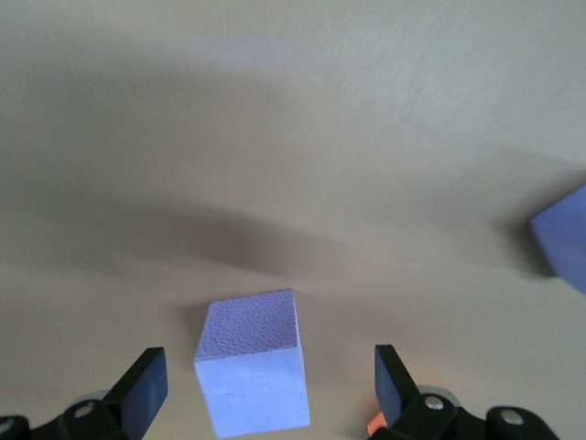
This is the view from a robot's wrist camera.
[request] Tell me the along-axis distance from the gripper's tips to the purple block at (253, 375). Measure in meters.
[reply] 0.019
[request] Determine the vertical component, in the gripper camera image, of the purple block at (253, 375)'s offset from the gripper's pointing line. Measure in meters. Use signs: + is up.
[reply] -0.024
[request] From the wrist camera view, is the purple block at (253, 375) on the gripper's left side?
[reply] yes
